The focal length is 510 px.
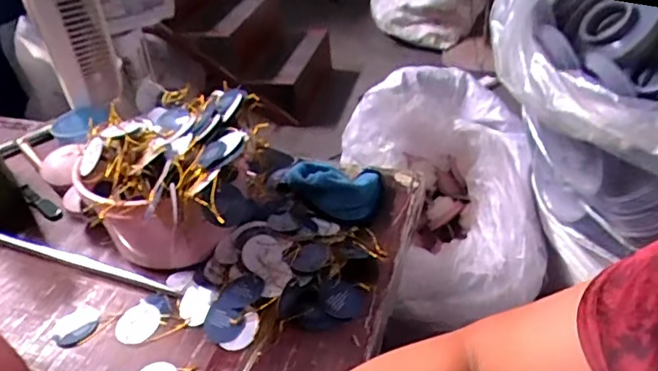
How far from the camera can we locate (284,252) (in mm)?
656

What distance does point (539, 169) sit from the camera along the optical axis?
72.2 cm

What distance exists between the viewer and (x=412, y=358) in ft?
1.180

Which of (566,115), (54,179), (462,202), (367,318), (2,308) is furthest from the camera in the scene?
(462,202)

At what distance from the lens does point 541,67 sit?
564 millimetres

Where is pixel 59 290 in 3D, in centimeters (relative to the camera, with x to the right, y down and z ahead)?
(-36.2, 14.1, 68.9)

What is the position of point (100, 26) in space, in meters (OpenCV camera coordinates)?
(-0.375, -0.261, 0.844)

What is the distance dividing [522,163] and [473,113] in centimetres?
11.6

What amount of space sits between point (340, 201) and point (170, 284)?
9.76 inches

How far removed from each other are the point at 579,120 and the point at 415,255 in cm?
38.6

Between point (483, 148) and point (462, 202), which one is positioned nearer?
point (483, 148)

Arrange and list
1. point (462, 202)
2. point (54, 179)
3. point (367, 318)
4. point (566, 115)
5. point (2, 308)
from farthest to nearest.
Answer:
point (462, 202)
point (54, 179)
point (2, 308)
point (367, 318)
point (566, 115)

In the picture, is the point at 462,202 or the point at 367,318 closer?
the point at 367,318

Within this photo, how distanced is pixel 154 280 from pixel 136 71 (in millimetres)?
531

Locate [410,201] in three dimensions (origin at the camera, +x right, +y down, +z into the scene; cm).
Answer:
(11.6, 2.2, 72.8)

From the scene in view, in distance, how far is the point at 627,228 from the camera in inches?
23.31

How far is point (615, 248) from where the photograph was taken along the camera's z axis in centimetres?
64.9

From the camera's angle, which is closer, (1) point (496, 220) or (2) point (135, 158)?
(2) point (135, 158)

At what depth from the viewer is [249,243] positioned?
0.655 m

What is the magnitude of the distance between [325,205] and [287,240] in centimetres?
7.7

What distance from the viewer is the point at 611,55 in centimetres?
58.8

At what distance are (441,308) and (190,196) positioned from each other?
0.470 meters

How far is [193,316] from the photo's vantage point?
3.482ft
